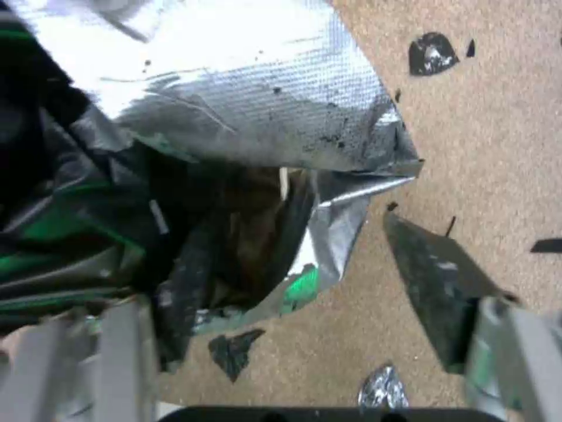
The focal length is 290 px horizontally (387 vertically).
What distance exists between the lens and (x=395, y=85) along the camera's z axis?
1.316ft
